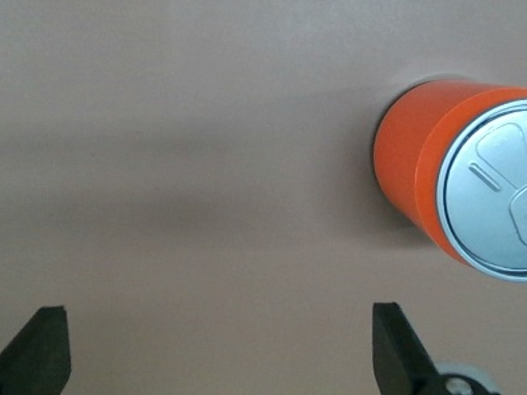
The Euclidean distance from the gripper fingertips to the orange can is 36 cm.
